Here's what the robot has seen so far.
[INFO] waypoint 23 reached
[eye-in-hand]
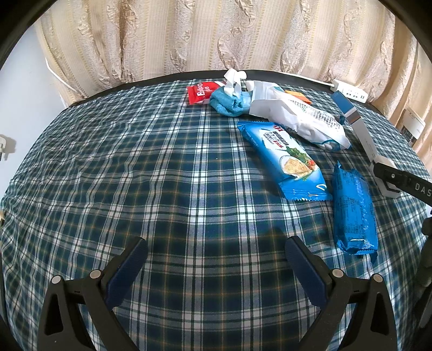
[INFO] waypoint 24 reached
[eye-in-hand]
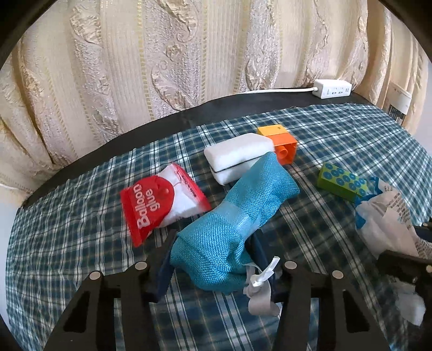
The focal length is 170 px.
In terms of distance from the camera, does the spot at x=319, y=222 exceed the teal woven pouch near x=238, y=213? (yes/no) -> Yes.
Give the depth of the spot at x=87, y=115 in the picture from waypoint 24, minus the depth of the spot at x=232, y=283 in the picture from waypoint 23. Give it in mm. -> 102 mm.
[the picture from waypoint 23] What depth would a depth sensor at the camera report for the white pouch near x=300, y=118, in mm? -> Roughly 151 mm.
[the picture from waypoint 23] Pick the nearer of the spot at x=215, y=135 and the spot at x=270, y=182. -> The spot at x=270, y=182.
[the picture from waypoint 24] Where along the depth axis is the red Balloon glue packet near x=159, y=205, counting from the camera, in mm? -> Roughly 137 mm.
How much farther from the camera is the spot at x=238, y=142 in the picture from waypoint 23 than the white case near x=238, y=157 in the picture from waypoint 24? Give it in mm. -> 30 mm.
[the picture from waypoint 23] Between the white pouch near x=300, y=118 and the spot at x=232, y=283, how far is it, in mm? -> Roughly 167 mm.
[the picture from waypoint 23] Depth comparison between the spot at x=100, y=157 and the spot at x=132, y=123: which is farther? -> The spot at x=132, y=123.
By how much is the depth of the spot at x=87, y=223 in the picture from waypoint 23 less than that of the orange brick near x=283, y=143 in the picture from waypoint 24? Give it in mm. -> 36 mm.
